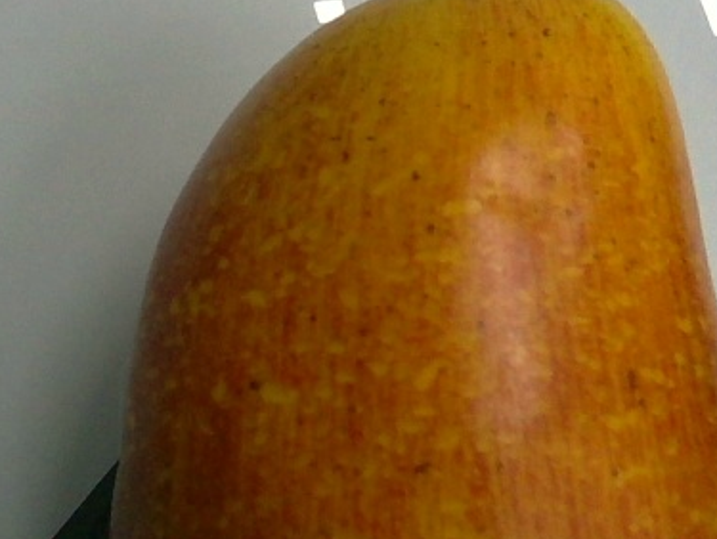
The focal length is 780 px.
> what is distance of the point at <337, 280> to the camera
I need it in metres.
The camera is 0.058 m from the point at <337, 280>.
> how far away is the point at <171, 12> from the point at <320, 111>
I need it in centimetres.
Estimated: 6.4 cm.
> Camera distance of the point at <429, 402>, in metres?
Looks like 0.055 m.
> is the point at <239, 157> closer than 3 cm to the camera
No
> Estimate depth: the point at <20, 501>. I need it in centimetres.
I'd estimate 10.0 cm.
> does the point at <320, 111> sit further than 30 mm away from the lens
Yes
